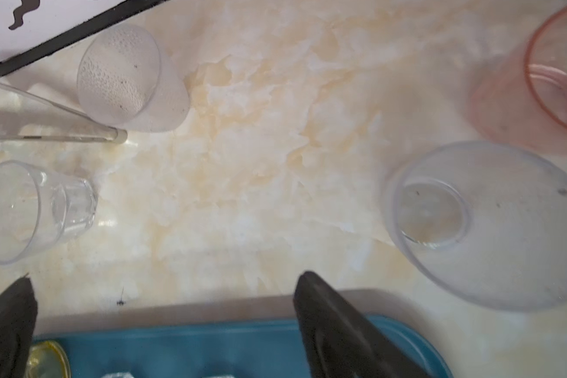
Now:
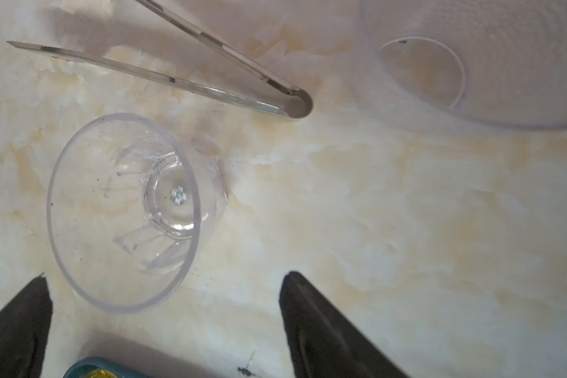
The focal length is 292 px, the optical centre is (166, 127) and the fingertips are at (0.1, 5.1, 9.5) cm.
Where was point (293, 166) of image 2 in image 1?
[125, 168]
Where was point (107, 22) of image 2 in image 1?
[18, 112]
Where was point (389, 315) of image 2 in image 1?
[179, 234]
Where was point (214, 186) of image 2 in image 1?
[85, 194]
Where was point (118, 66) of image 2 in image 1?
[26, 138]
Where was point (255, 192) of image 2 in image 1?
[109, 190]
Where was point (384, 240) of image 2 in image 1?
[170, 194]
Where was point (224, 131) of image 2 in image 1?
[90, 160]
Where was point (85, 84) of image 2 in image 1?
[9, 155]
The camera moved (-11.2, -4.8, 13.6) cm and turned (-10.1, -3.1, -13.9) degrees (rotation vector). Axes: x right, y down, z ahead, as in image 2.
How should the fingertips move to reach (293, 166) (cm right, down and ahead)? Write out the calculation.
Match in image 1: (125, 168)
Lens distortion: small
Without the rotation = (125, 168) rotated by (10.1, 3.1, 13.9) degrees = (139, 108)
Disparity in x = 139 - 293 = -154 px
Pixels from centre = 139 - 166 = -27 px
Depth = (focal length * move right - pixels from centre * move ahead) / disparity = (292 * (-11.2) - (-27) * 13.6) / (-154) = (-3270.4 - (-367.2)) / (-154) = -2903.2 / (-154) = 18.9 cm
Right of the camera ≈ 8.2 cm
Down from the camera ≈ 2.3 cm
Offset = (right, down, depth) - fingertips = (8.2, 2.3, 18.9) - (0.1, 5.1, 9.5) = (8.1, -2.8, 9.4) cm
Between the fingers? no
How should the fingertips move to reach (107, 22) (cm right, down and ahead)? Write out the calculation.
Match in image 1: (18, 112)
Lens distortion: small
Without the rotation = (18, 112) rotated by (10.1, 3.1, 13.9) degrees = (47, 27)
Disparity in x = 47 - 107 = -60 px
Pixels from centre = 47 - 166 = -119 px
Depth = (focal length * move right - pixels from centre * move ahead) / disparity = (292 * (-11.2) - (-119) * 13.6) / (-60) = (-3270.4 - (-1618.4)) / (-60) = -1652 / (-60) = 27.5 cm
Right of the camera ≈ -5.6 cm
Down from the camera ≈ -9.2 cm
Offset = (right, down, depth) - fingertips = (-5.6, -9.2, 27.5) - (0.1, 5.1, 9.5) = (-5.7, -14.3, 18.0) cm
Between the fingers? no
